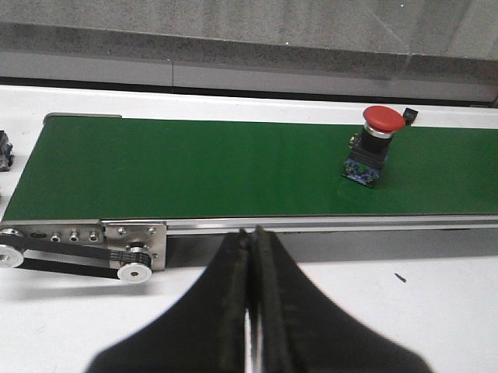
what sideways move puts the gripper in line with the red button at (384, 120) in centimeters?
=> right: 13.6
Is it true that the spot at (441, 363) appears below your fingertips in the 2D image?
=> yes
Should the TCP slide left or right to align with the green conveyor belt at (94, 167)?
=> left
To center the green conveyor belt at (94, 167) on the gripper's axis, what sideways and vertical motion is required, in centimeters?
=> left: 14.4 and down: 5.4
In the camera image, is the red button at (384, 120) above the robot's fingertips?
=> yes
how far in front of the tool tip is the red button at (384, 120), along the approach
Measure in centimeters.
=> 27.1
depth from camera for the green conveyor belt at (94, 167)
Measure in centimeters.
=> 36.6
